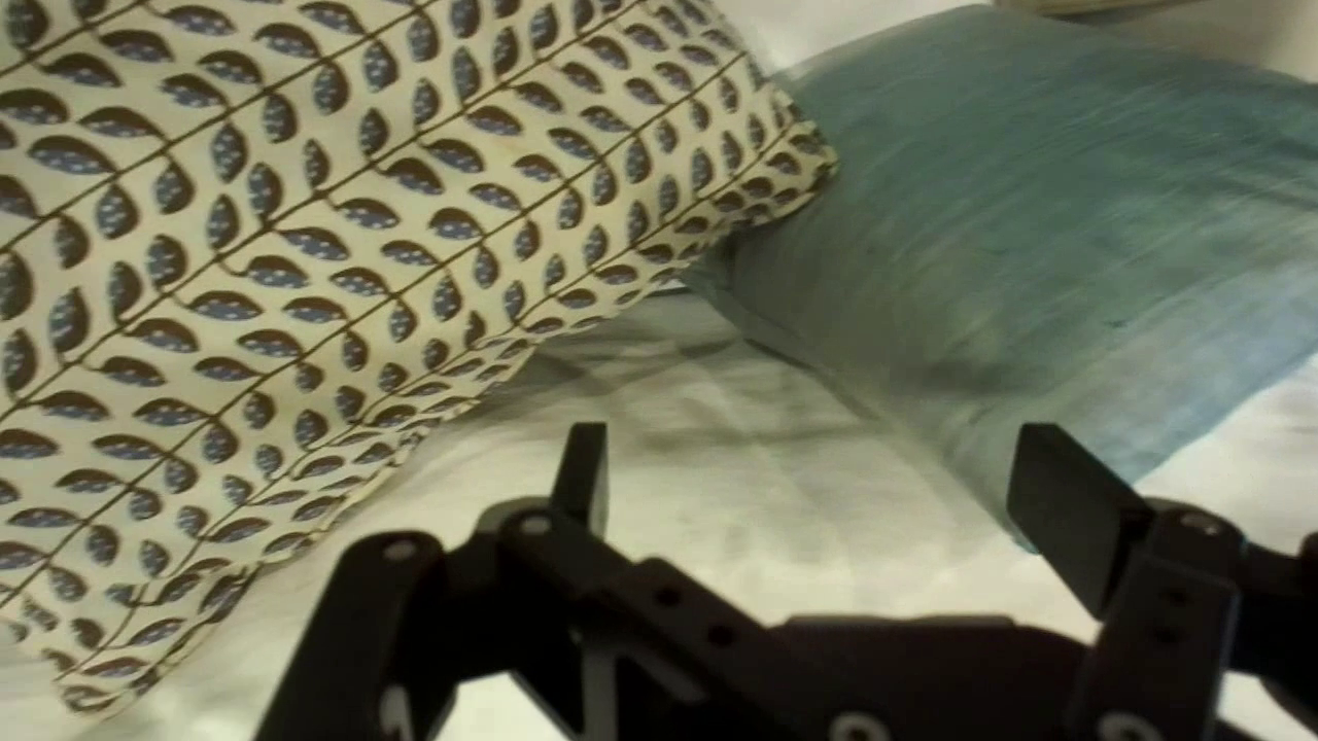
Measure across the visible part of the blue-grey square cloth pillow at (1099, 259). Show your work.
True span ≈ 29.6 cm
Opposite edges: (819, 59), (1272, 383)
Apparent span = √((1272 − 819)² + (383 − 59)²) = 557 px
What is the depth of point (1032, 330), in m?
0.301
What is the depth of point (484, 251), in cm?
31.3
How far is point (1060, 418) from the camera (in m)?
0.286
